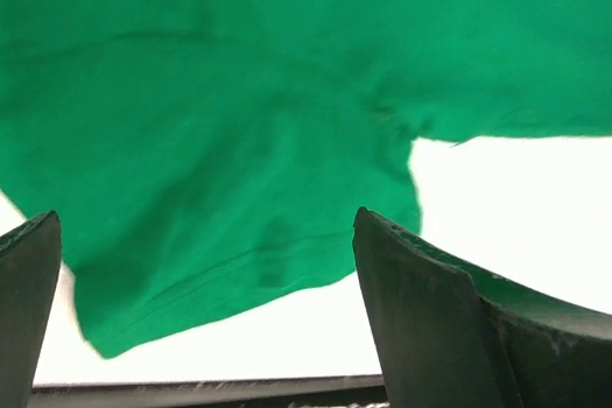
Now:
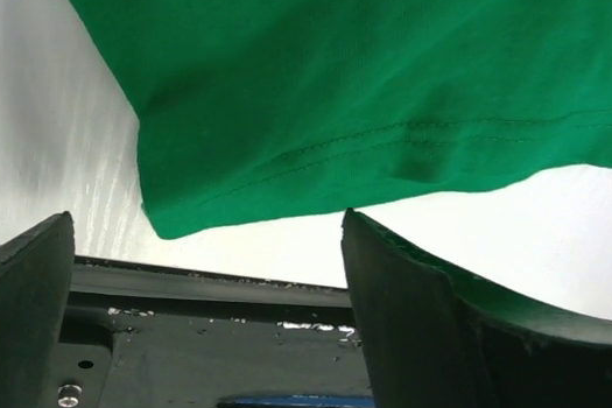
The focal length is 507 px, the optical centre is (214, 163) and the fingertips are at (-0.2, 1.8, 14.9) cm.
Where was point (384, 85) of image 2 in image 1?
[228, 229]
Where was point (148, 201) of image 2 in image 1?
[87, 333]
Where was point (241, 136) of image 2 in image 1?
[142, 277]
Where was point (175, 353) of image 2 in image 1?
out of view
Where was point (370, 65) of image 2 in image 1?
[213, 220]
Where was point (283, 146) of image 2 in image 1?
[170, 280]
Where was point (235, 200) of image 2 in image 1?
[151, 321]
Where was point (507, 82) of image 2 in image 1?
[309, 213]
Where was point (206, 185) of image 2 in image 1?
[122, 314]
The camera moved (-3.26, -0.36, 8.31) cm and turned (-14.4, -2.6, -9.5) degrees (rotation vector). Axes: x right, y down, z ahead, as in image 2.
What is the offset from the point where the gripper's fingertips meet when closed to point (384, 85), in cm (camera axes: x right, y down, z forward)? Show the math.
In image 1: (228, 229)
Lens distortion: small
With the camera's turn undone = (228, 229) rotated by (14.4, 2.6, 9.5) degrees = (251, 105)
Shift in x = 251 - 384 = -133 px
Pixels from centre = 251 - 214 = 37 px
Depth = (focal length · move right - pixels from centre · move ahead) / shift = (507 · (-3.26) - 37 · 8.31) / (-133) = (-1652.82 - 307.47) / (-133) = -1960.29 / (-133) = 14.7 cm
Right of the camera = (x - centre x) · depth / focal length = (384 - 214) · 14.7 / 507 = 4.9 cm
Down from the camera = (y - centre y) · depth / focal length = (85 - 163) · 14.7 / 507 = -2.3 cm
From the fingertips = (right, down, depth) - fingertips = (4.9, -2.3, 14.7) - (-0.2, 1.8, 14.9) = (5.1, -4.1, -0.2) cm
If I closed now, would that point be between the fingertips? no
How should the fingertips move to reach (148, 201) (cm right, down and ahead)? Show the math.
In image 1: (87, 333)
Lens distortion: small
With the camera's turn undone = (87, 333) rotated by (14.4, 2.6, 9.5) degrees = (102, 179)
Shift in x = 102 - 148 = -46 px
Pixels from centre = 102 - 214 = -112 px
Depth = (focal length · move right - pixels from centre · move ahead) / shift = (507 · (-3.26) - (-112) · 8.31) / (-46) = (-1652.82 - (-930.72)) / (-46) = -722.1 / (-46) = 15.7 cm
Right of the camera = (x - centre x) · depth / focal length = (148 - 214) · 15.7 / 507 = -2.0 cm
Down from the camera = (y - centre y) · depth / focal length = (201 - 163) · 15.7 / 507 = 1.2 cm
From the fingertips = (right, down, depth) - fingertips = (-2.0, 1.2, 15.7) - (-0.2, 1.8, 14.9) = (-1.8, -0.6, 0.8) cm
If I closed now, would that point be between the fingertips? maybe
